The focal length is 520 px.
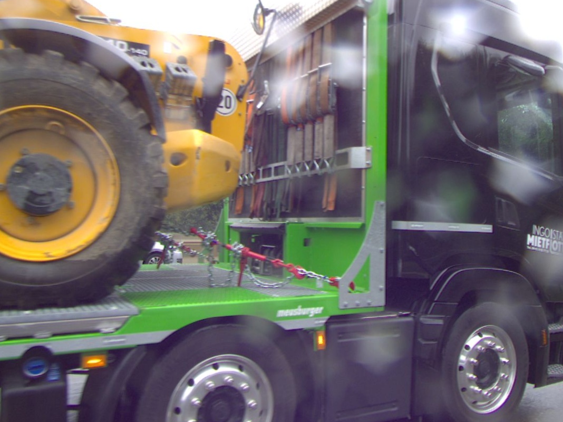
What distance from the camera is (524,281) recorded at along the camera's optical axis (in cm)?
387

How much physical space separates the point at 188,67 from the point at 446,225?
2002 mm

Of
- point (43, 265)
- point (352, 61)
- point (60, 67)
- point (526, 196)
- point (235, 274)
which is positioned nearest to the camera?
point (43, 265)

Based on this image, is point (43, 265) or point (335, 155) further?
point (335, 155)

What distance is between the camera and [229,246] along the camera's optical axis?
170 inches

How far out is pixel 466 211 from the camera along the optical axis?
3.41 m

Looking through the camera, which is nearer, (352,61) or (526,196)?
(352,61)

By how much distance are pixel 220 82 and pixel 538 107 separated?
2.59m

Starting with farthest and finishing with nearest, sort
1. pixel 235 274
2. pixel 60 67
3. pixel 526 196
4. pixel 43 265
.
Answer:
pixel 235 274
pixel 526 196
pixel 60 67
pixel 43 265

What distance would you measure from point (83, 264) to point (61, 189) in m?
0.36

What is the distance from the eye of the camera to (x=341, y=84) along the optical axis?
3.08 metres

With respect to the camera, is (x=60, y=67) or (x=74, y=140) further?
(x=60, y=67)

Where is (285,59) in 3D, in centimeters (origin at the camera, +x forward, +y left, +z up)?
(343, -3, 96)

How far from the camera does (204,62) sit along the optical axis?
359 centimetres

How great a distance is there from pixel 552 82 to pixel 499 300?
1602mm

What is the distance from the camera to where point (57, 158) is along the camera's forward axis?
2.45 m

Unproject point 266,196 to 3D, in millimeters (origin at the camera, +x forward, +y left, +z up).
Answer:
(3923, 110, 103)

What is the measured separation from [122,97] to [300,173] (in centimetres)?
124

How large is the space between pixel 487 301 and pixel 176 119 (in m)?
2.70

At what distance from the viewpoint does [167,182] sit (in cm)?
318

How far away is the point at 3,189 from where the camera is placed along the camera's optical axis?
7.95ft

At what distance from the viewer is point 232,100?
4094 mm

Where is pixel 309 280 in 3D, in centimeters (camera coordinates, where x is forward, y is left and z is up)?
(304, -17, -39)
